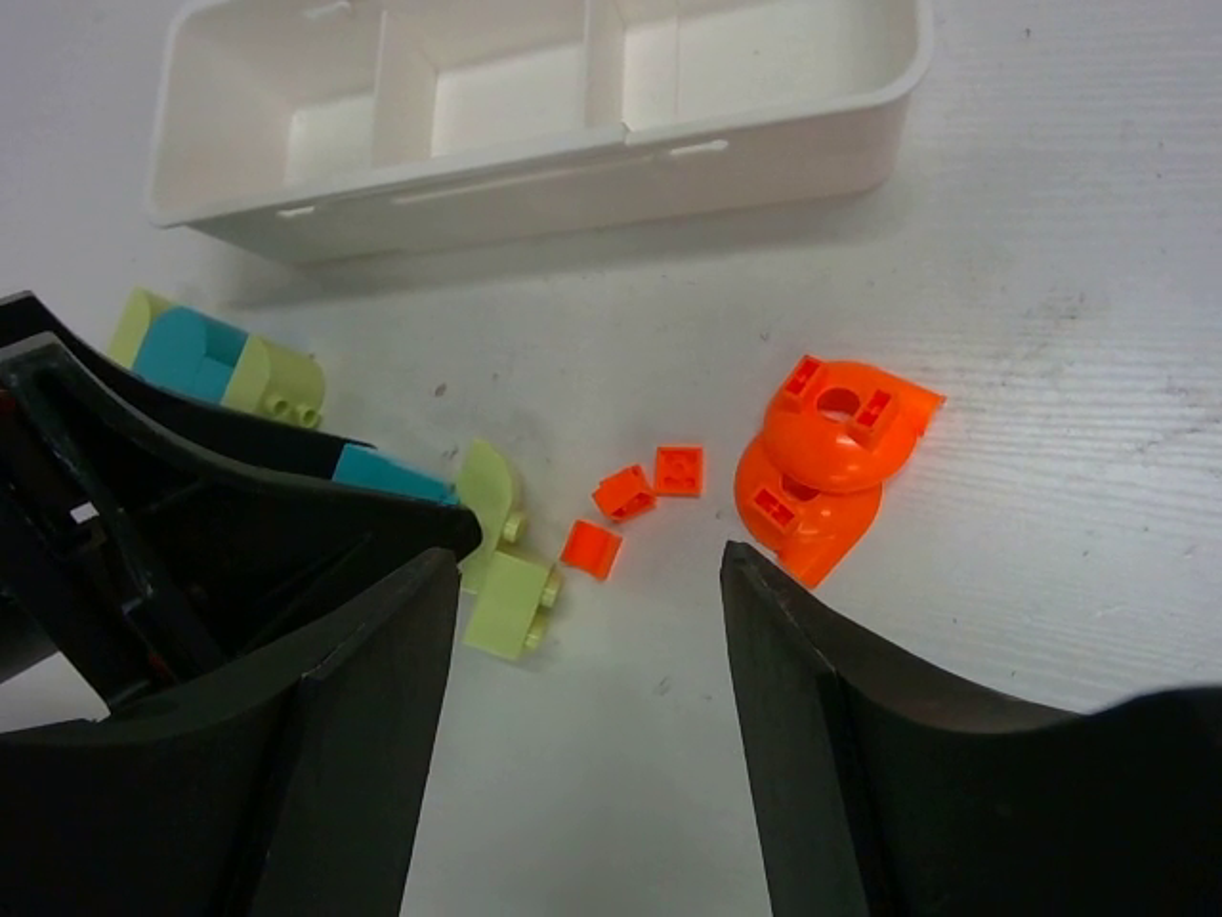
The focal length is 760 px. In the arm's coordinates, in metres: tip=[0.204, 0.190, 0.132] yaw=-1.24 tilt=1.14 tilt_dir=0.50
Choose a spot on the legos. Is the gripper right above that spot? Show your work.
Legos: at (621, 493)
Where the gripper would land: (721, 592)
Error right in the picture ≈ -0.028 m
Error up in the picture ≈ 0.033 m
Picture right, in the arm's axes = (cos(yaw), sin(yaw)) = (cos(-1.24), sin(-1.24)) = (0.325, -0.946)
Picture up, in the arm's axes = (-sin(yaw), cos(yaw)) = (0.946, 0.325)
Move = error right · picture right + error up · picture up = -0.028 · (0.325, -0.946) + 0.033 · (0.946, 0.325) = (0.022, 0.037) m
Target = tip + move = (0.204, 0.190) + (0.022, 0.037) = (0.226, 0.227) m
Length of the move = √(0.022² + 0.037²) = 0.043 m
Lined up (within 0.02 m)? 0.043 ≥ 0.02, so no
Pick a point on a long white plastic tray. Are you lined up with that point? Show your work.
Long white plastic tray: at (535, 191)
Where the gripper would land: (721, 592)
Error right in the picture ≈ -0.046 m
Error up in the picture ≈ 0.133 m
Picture right, in the arm's axes = (cos(yaw), sin(yaw)) = (cos(-1.24), sin(-1.24)) = (0.325, -0.946)
Picture up, in the arm's axes = (-sin(yaw), cos(yaw)) = (0.946, 0.325)
Move = error right · picture right + error up · picture up = -0.046 · (0.325, -0.946) + 0.133 · (0.946, 0.325) = (0.111, 0.087) m
Target = tip + move = (0.204, 0.190) + (0.111, 0.087) = (0.315, 0.277) m
Length of the move = √(0.111² + 0.087²) = 0.141 m
Lined up (within 0.02 m)? 0.141 ≥ 0.02, so no
